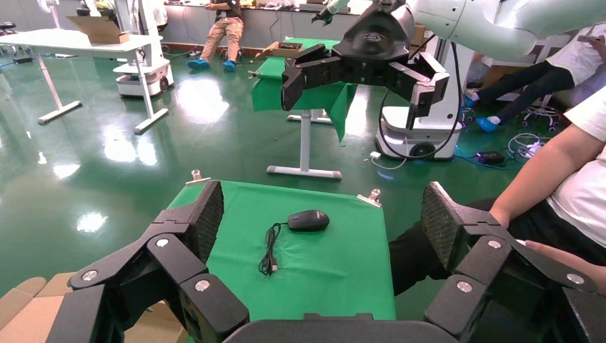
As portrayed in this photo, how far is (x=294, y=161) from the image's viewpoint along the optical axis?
2.629 meters

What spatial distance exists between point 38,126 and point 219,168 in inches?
75.93

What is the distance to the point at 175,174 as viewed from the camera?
95.05 inches

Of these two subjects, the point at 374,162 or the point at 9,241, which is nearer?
the point at 9,241

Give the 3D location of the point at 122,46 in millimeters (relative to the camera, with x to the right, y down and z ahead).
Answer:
(-1462, -1038, 2486)

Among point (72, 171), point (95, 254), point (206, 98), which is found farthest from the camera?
point (206, 98)

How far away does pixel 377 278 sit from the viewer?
2.259 ft

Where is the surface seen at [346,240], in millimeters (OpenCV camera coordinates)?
(108, 163, 780)

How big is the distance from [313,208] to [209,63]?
4654 millimetres

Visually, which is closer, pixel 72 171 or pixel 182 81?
pixel 72 171

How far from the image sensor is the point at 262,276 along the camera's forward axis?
2.216 ft

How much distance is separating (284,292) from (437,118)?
216.2cm

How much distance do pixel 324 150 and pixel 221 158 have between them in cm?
87.4

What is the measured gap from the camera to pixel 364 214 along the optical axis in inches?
33.91

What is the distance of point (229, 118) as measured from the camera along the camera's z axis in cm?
328.5

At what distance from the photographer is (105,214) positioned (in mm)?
2013

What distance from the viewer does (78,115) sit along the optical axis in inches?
124.87
